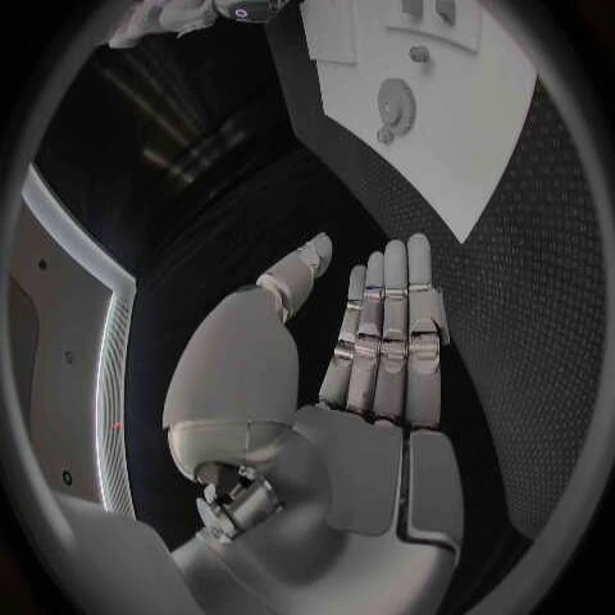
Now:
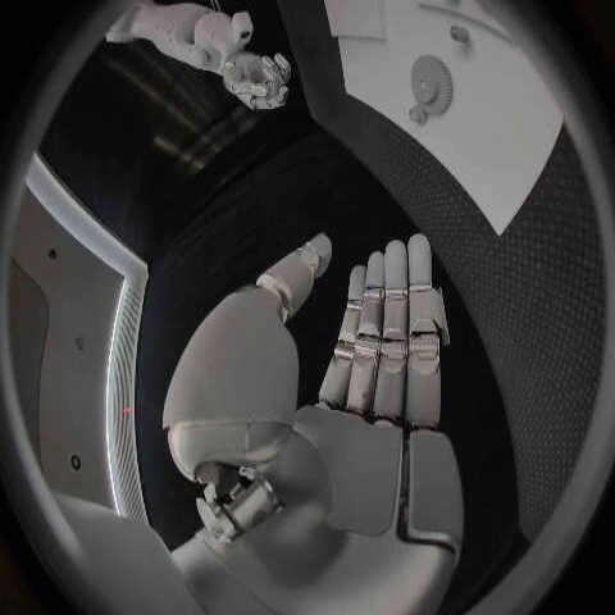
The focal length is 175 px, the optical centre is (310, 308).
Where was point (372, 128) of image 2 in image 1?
[347, 147]
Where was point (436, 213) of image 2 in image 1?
[405, 226]
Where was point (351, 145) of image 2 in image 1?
[330, 162]
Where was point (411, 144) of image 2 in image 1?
[381, 161]
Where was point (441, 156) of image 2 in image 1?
[407, 173]
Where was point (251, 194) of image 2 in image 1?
[239, 208]
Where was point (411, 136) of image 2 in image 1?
[380, 155]
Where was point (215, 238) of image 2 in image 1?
[203, 252]
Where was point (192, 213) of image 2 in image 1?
[181, 226]
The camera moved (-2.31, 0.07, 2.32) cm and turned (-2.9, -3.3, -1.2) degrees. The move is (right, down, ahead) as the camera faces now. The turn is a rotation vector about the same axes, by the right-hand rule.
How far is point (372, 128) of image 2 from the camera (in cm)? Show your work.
Same point in image 1: (347, 147)
Lens distortion: too large to triangulate
Estimated depth ≈ 27.9 cm
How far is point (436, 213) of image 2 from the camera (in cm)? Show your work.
Same point in image 1: (405, 226)
Lens distortion: too large to triangulate
Estimated depth ≈ 22.9 cm
